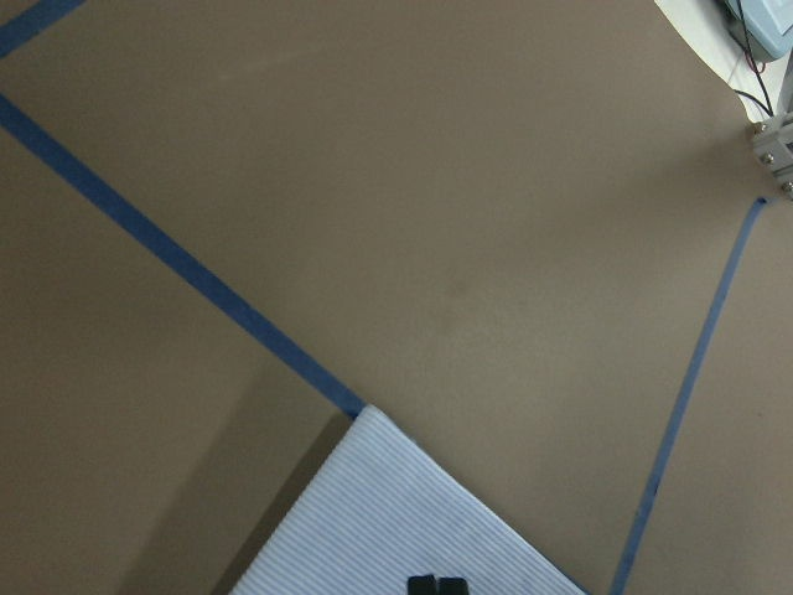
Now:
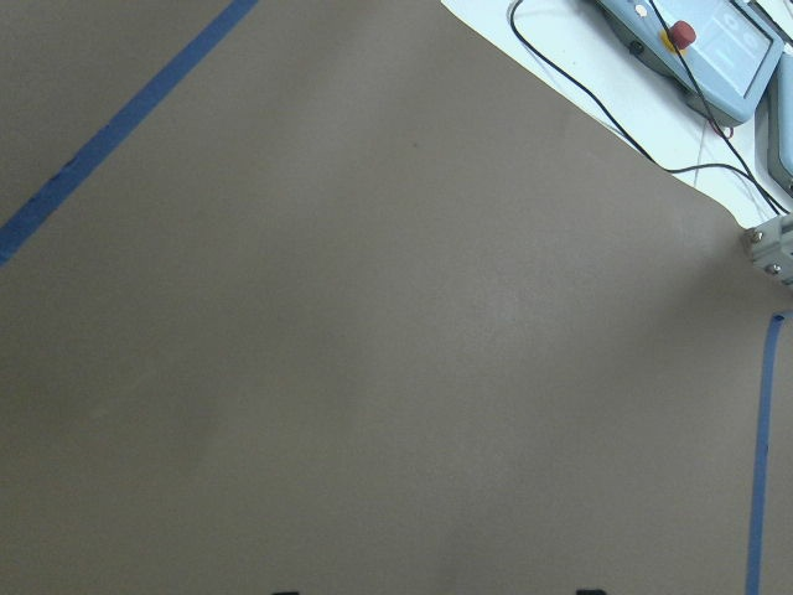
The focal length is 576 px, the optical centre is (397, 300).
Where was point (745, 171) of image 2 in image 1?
[767, 107]
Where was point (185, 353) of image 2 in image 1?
[285, 65]
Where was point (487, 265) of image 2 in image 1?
[530, 79]
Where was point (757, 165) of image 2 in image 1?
[779, 104]
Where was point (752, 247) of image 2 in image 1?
[754, 137]
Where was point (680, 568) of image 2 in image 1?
[633, 349]
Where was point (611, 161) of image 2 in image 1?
[651, 32]
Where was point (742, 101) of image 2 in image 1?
[780, 37]
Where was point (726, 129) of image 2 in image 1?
[759, 64]
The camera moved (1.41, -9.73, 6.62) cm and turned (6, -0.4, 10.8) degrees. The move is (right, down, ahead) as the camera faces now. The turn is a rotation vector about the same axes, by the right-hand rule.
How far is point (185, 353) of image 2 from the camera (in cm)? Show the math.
Same point in image 1: (285, 65)
Lens distortion: small
Without the rotation = (285, 65) rotated by (-6, 0.4, -10.8) degrees = (258, 156)
Shift in y = 156 - 353 = -197 px
Pixels from centre = 156 - 300 = -144 px
Depth = (focal length * move down - pixels from centre * move ahead) / shift = (576 * (-9.73) - (-144) * 6.62) / (-197) = (-5604.48 - (-953.28)) / (-197) = -4651.2 / (-197) = 23.6 cm
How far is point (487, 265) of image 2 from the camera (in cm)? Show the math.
Same point in image 1: (530, 79)
Lens distortion: small
Without the rotation = (530, 79) rotated by (-6, 0.4, -10.8) degrees = (493, 125)
Shift in y = 125 - 265 = -140 px
Pixels from centre = 125 - 300 = -175 px
Depth = (focal length * move down - pixels from centre * move ahead) / shift = (576 * (-9.73) - (-175) * 6.62) / (-140) = (-5604.48 - (-1158.5)) / (-140) = -4445.98 / (-140) = 31.8 cm
